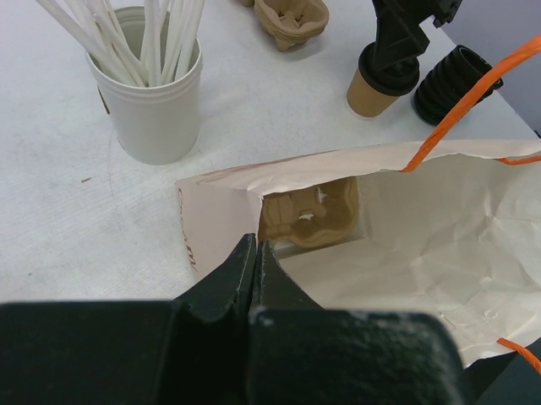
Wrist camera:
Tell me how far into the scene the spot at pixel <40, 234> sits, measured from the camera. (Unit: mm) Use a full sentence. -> In camera coordinates, the spot at pixel <40, 234> has a depth of 377 mm.
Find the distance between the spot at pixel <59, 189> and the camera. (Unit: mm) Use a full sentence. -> The z-distance from the camera to the spot at pixel <59, 189> is 399 mm.
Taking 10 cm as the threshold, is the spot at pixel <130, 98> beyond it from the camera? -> yes
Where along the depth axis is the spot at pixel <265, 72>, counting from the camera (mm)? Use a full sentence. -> The spot at pixel <265, 72> appears at a camera distance of 528 mm.
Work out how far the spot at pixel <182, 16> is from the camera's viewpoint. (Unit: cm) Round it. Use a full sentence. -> From where the picture was taken, the spot at pixel <182, 16> is about 32 cm away.
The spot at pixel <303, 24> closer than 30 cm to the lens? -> no
